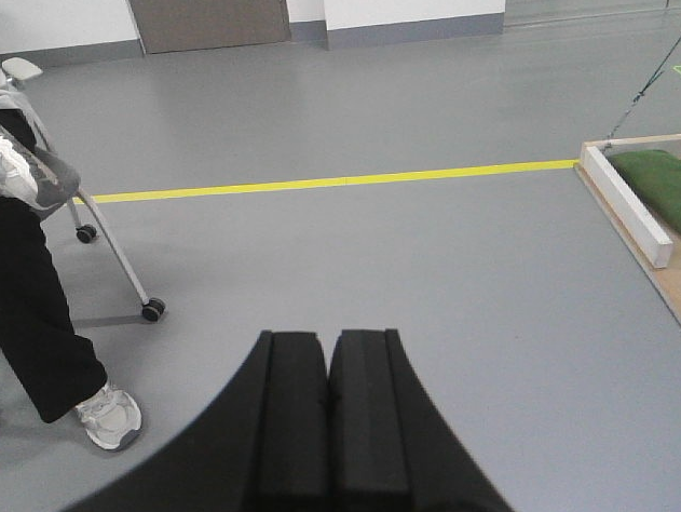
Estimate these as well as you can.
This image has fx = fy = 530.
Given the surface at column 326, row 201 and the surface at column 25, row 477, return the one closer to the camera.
The surface at column 25, row 477
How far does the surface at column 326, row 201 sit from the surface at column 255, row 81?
1.26 meters
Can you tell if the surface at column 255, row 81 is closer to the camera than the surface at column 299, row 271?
No
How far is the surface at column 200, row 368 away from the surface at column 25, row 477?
0.40 meters
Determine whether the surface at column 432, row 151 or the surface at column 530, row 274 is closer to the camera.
The surface at column 530, row 274
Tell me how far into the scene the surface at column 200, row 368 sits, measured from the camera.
1.28 meters
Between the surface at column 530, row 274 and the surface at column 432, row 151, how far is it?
0.72 meters
